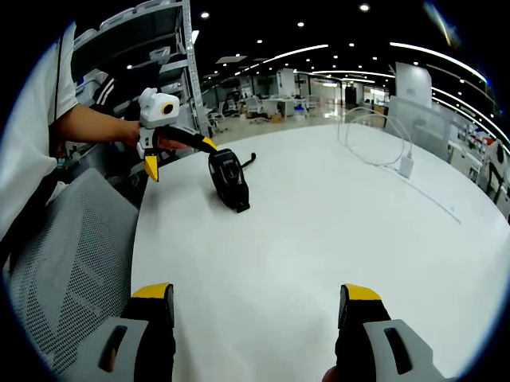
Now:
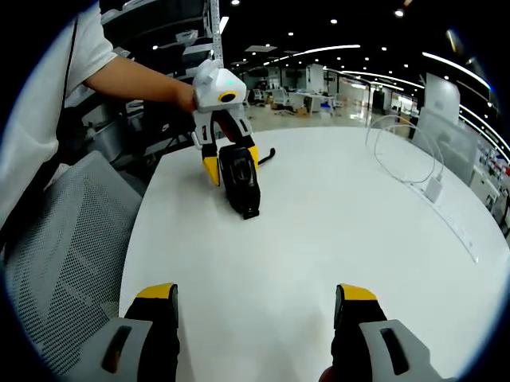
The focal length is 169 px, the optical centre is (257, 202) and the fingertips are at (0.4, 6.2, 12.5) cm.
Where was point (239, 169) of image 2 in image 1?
[228, 169]
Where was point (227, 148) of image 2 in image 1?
[215, 154]
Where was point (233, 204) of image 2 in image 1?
[225, 200]
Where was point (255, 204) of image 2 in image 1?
[245, 199]
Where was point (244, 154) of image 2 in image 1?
[231, 157]
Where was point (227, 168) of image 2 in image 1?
[217, 169]
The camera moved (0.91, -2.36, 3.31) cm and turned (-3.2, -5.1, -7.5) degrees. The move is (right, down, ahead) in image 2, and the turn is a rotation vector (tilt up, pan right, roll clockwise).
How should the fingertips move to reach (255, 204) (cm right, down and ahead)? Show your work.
In image 1: (245, 199)
Lens distortion: small
Without the rotation = (245, 199) rotated by (3.2, 5.1, 7.5) degrees = (261, 189)
Parallax in y = 189 − 204 = -15 px
Pixels from centre = 189 − 202 = -13 px
Depth = (focal length × move down − pixels from centre × move ahead) ÷ parallax = (169 × (-2.36) − (-13) × 3.31) ÷ (-15) = (-398.84 − (-43.03)) ÷ (-15) = -355.81 ÷ (-15) = 23.7 cm
Right of the camera = (x − centre x) × depth ÷ focal length = (255 − 257) × 23.7 ÷ 169 = -0.3 cm
Down from the camera = (y − centre y) × depth ÷ focal length = (204 − 202) × 23.7 ÷ 169 = 0.3 cm
Offset = (right, down, depth) − fingertips = (-0.3, 0.3, 23.7) − (0.4, 6.2, 12.5) = (-0.7, -5.9, 11.2) cm
Would closing now pinch that exact spot? no
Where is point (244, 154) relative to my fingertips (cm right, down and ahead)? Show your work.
In image 1: (231, 157)
Lens distortion: small
Without the rotation = (231, 157) rotated by (3.2, 5.1, 7.5) degrees = (253, 145)
Parallax in x = 253 − 244 = 9 px, too small to triangulate
Depth ≈ 22.5 cm
Right of the camera = (x − centre x) × depth ÷ focal length = (244 − 257) × 22.5 ÷ 169 = -1.7 cm
Down from the camera = (y − centre y) × depth ÷ focal length = (154 − 202) × 22.5 ÷ 169 = -6.4 cm
Offset = (right, down, depth) − fingertips = (-1.7, -6.4, 22.5) − (0.4, 6.2, 12.5) = (-2.1, -12.6, 10.0) cm
Would closing now pinch that exact spot? no
